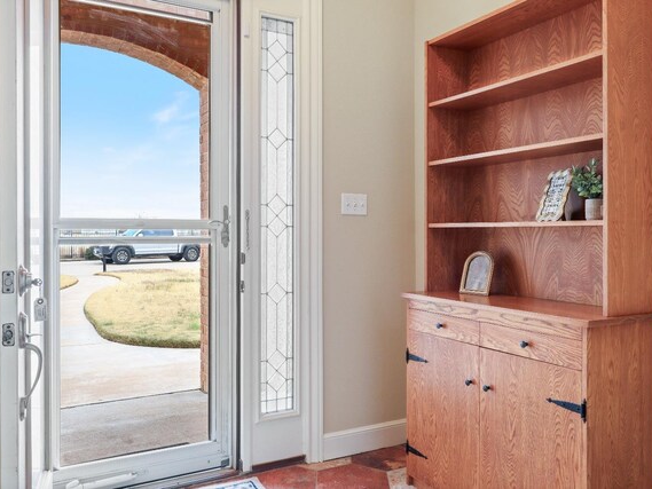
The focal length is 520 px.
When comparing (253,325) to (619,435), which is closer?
(619,435)

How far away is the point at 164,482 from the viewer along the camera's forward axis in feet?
8.07

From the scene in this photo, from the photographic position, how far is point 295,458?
2.68 metres

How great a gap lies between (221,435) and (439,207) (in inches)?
62.3

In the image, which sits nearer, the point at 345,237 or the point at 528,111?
the point at 528,111

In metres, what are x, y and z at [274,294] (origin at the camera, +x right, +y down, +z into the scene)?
(-0.26, 0.26, 2.67)

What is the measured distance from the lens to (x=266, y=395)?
2.65 metres

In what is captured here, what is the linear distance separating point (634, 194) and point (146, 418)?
231cm

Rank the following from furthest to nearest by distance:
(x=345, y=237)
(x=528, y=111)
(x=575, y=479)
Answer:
(x=345, y=237)
(x=528, y=111)
(x=575, y=479)

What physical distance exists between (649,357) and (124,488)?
2253 mm

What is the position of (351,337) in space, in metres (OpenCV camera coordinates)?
(0.13, 0.50, 2.81)

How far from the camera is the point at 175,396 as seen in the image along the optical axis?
2.59 meters

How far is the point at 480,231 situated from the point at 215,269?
1.34 m

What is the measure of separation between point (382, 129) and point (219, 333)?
141 centimetres

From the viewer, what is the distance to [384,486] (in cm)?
244

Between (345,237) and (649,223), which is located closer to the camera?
(649,223)

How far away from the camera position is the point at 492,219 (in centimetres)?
255

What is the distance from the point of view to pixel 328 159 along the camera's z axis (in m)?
2.74

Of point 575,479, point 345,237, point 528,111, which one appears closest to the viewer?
point 575,479

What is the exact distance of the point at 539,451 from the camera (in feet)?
6.04

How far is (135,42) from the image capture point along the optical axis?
8.11ft

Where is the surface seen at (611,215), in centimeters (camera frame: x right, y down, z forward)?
(95, -10, 176)

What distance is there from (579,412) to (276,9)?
7.28 feet
